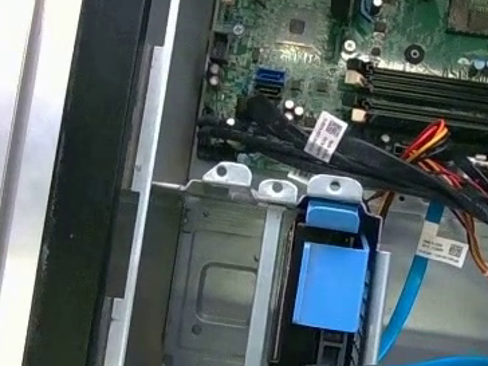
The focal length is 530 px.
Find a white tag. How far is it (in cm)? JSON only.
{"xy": [329, 132], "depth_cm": 23.5}
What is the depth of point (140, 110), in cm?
15.8
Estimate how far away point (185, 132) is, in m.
0.273
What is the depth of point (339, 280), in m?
0.168
